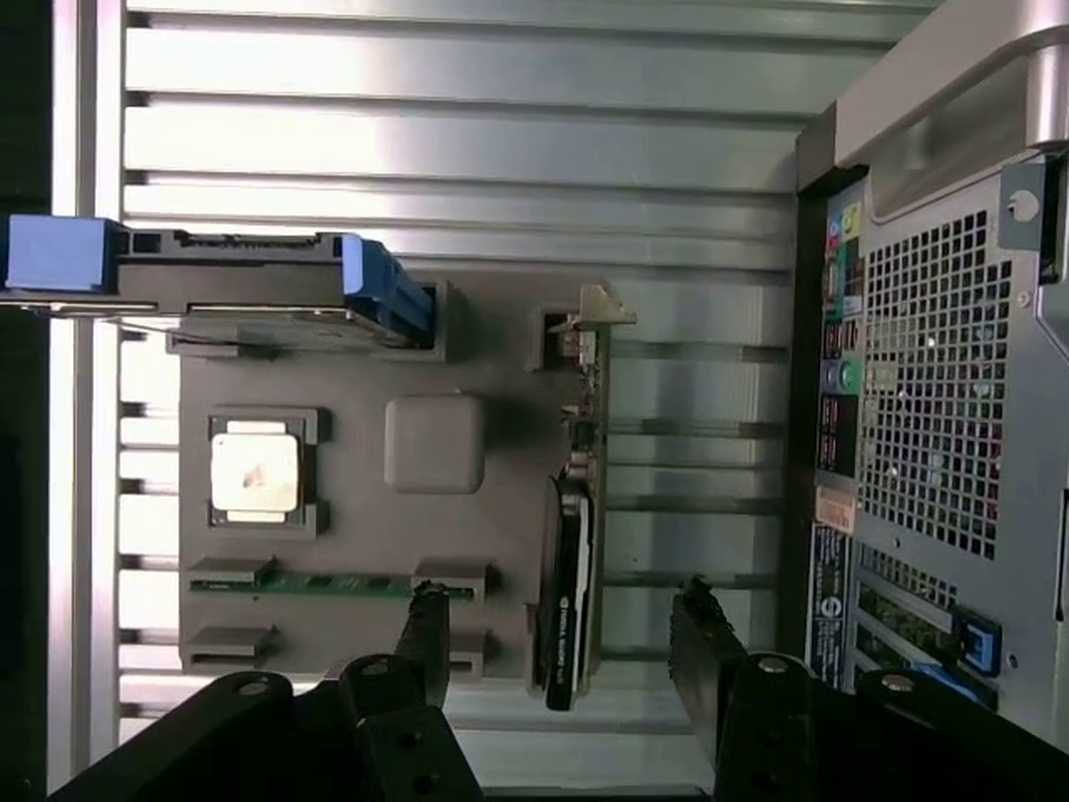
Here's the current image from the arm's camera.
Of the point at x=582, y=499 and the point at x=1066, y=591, the point at x=1066, y=591 is higher.
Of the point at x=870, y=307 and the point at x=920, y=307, the point at x=870, y=307 is lower.
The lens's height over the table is 339mm.
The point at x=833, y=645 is 15mm above the table.
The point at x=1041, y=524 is 158mm above the table.
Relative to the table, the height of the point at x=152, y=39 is 0mm.
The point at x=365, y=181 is 0mm above the table.
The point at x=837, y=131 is 54mm above the table.
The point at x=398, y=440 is 146mm above the table.
